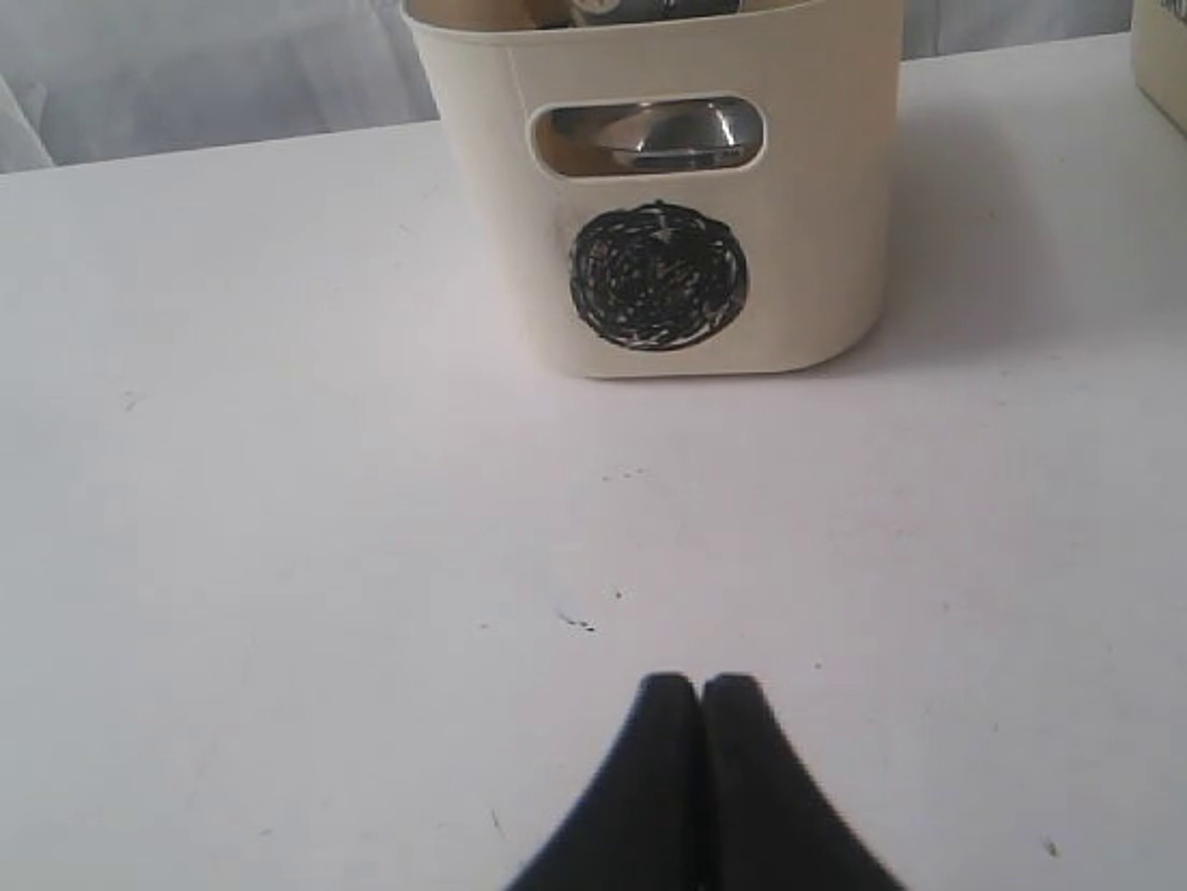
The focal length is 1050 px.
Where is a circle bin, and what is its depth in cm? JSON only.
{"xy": [818, 239], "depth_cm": 38.2}
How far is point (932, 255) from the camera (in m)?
0.49
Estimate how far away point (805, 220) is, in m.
0.37
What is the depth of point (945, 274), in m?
0.47
